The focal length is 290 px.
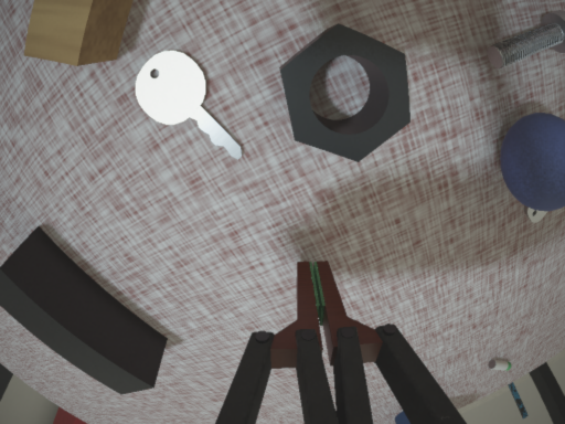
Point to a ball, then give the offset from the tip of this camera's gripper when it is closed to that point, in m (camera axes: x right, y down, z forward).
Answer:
(535, 161), offset (0.081, -0.047, -0.056)

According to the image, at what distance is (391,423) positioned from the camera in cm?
28.9

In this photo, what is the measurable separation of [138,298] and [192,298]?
3.5 centimetres

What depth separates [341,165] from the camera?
0.115m

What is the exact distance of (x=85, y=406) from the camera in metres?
0.281

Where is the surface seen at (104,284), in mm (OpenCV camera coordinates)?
(-106, 43, 149)

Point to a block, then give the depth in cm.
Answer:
[76,30], 6.1 cm

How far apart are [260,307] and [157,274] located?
0.195 ft

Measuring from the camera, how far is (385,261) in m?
0.142

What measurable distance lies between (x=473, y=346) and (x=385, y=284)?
142 millimetres

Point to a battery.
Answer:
(499, 364)

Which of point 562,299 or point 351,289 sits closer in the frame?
point 351,289

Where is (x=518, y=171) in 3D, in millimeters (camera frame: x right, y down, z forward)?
(92, -16, 89)

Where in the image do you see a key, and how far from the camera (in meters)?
(180, 96), 0.097 meters

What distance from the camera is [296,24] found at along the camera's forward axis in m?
0.087

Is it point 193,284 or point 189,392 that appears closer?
point 193,284

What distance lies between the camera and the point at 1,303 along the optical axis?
0.108m

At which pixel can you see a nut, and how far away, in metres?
[377,107], 0.090 metres

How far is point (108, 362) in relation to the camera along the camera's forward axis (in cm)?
12.8

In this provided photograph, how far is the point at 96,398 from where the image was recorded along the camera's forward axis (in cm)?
25.3

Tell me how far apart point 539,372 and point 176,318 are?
1289 mm

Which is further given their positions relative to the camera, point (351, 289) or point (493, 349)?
point (493, 349)

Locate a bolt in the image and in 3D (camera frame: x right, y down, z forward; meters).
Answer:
(531, 41), at (0.099, -0.068, 0.072)
